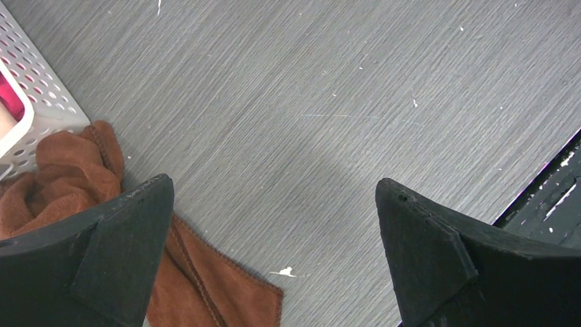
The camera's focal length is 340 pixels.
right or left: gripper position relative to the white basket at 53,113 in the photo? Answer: right
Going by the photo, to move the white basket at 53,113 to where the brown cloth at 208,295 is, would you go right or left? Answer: right
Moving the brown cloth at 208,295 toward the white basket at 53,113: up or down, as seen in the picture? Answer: up
